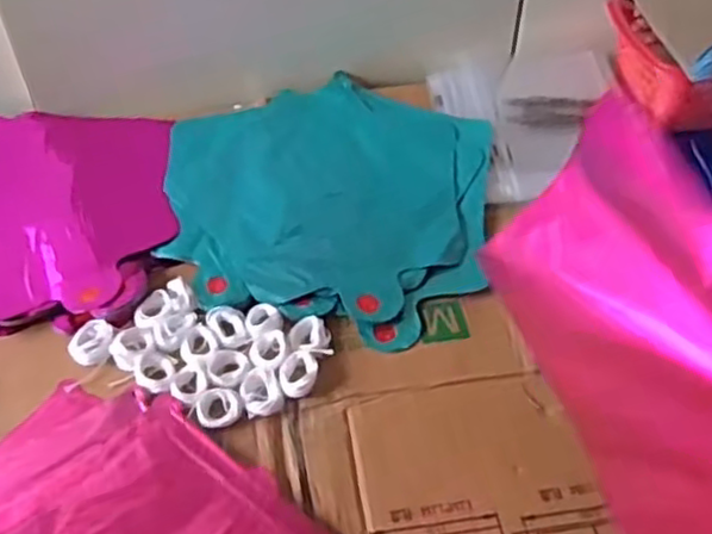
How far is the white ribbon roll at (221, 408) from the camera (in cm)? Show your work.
Edges: (194, 408), (243, 408)
True span ≈ 3.1 cm
Span in pixels = 243 - 194 = 49 px
Focal length ≈ 770 px
Distance from the camera = focal length · true span / span in pixels = 770 · 3.1 / 49 = 48.7 cm
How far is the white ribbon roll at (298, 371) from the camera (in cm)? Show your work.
Edges: (298, 349), (298, 399)
True span ≈ 3.2 cm
Span in pixels = 399 - 349 = 50 px
Distance from the camera = focal length · true span / span in pixels = 770 · 3.2 / 50 = 49.3 cm
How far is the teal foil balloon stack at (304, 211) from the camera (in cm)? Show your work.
Edges: (163, 189), (487, 189)
True span ≈ 26.2 cm
Span in pixels = 487 - 163 = 324 px
Distance from the camera = focal length · true span / span in pixels = 770 · 26.2 / 324 = 62.3 cm
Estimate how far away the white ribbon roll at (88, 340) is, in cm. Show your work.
Edges: (68, 343), (111, 343)
True span ≈ 2.9 cm
Span in pixels = 111 - 68 = 43 px
Distance from the camera = focal length · true span / span in pixels = 770 · 2.9 / 43 = 51.9 cm
